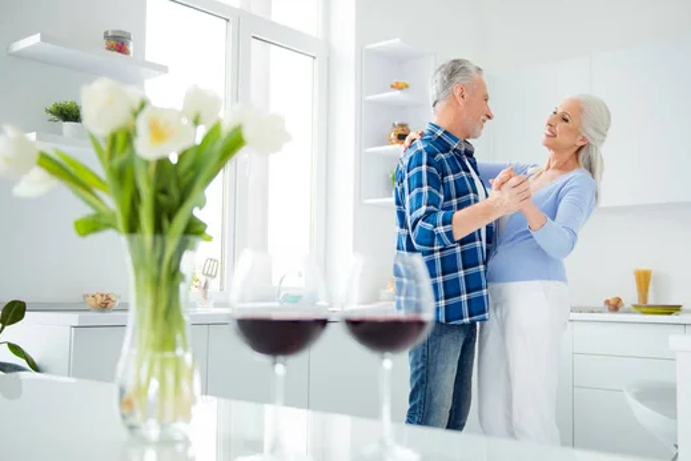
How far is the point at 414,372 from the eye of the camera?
2.08 metres

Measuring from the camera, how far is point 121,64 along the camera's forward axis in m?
3.08

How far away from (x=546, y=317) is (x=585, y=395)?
227cm

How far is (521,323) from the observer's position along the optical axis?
6.69ft

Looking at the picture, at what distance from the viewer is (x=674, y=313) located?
4045mm

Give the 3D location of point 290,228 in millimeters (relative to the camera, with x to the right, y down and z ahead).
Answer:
(-314, -11, 4460)

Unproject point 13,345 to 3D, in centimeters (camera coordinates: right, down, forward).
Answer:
(-107, 37, 251)

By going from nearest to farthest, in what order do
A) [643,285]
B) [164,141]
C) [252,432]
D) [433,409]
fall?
[164,141], [252,432], [433,409], [643,285]

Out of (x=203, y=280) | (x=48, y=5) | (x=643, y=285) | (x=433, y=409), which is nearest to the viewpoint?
(x=433, y=409)

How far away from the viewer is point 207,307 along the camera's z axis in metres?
3.65

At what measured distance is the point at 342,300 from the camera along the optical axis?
79 centimetres

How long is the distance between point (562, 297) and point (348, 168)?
2547mm

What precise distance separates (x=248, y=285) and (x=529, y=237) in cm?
149

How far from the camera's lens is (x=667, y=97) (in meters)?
4.27

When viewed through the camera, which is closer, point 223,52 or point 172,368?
point 172,368

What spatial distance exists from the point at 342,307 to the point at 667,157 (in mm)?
3913

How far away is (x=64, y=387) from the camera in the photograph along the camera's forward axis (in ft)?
4.00

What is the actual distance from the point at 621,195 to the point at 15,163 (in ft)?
13.7

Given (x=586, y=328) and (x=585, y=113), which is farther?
(x=586, y=328)

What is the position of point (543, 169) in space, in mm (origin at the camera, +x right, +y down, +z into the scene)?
(612, -187, 2373)

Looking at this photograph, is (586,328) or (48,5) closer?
(48,5)

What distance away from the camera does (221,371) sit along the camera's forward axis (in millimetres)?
2960

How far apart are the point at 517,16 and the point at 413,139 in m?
3.42
